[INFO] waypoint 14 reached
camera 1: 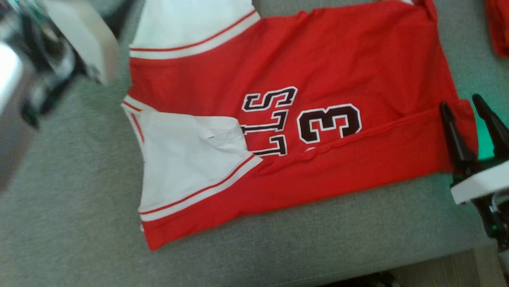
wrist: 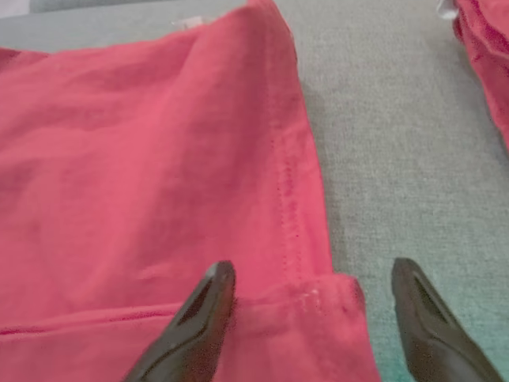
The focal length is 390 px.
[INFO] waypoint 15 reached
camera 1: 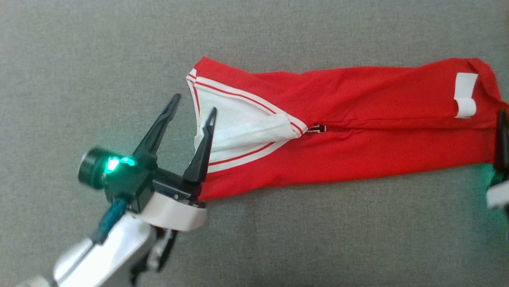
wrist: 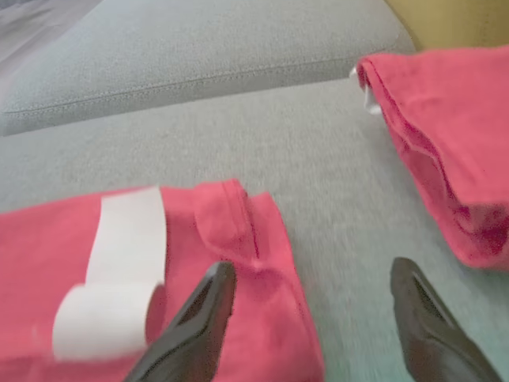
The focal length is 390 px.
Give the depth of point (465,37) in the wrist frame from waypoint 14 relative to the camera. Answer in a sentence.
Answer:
I'd say 16.6 centimeters.
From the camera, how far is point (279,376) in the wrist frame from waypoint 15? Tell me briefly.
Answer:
Estimated at 10.5 centimeters.
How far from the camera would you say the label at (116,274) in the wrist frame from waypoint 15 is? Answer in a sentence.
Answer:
It's about 13.2 centimeters away.
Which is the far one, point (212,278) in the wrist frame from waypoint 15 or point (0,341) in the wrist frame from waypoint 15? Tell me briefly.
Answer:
Probably point (0,341) in the wrist frame from waypoint 15.
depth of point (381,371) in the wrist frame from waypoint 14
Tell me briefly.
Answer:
Close to 10.1 centimeters.
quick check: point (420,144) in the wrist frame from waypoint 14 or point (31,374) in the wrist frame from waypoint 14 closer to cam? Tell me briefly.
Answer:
Going with point (31,374) in the wrist frame from waypoint 14.
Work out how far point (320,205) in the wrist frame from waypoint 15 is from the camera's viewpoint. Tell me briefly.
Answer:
17.8 centimeters or so.
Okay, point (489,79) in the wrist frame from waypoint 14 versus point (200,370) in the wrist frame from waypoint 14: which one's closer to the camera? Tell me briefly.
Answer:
Point (200,370) in the wrist frame from waypoint 14.
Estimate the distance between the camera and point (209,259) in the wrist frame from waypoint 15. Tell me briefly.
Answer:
Around 13.6 centimeters.
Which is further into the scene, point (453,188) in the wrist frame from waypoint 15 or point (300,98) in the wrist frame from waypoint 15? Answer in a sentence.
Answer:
Point (300,98) in the wrist frame from waypoint 15 is further.
